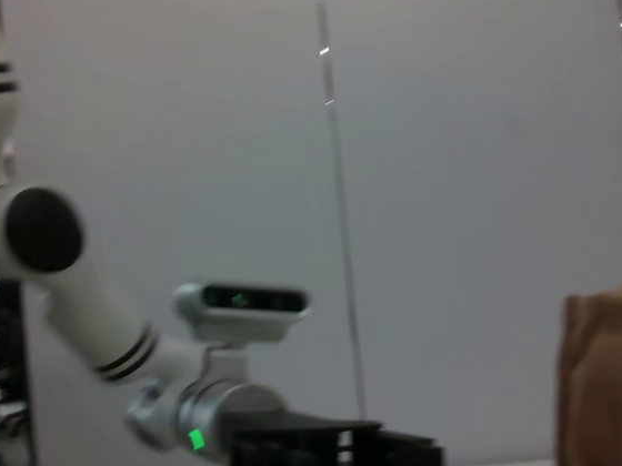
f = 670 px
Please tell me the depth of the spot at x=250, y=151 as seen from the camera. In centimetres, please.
Approximately 86.2 centimetres.

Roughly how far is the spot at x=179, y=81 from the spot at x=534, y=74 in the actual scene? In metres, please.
The distance is about 0.463 metres.

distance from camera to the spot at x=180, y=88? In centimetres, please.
I'd estimate 85.9 centimetres.

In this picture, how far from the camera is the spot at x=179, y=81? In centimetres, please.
Somewhere near 85.9 centimetres.

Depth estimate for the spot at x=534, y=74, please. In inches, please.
35.2 inches, roughly.

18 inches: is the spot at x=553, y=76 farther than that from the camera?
yep

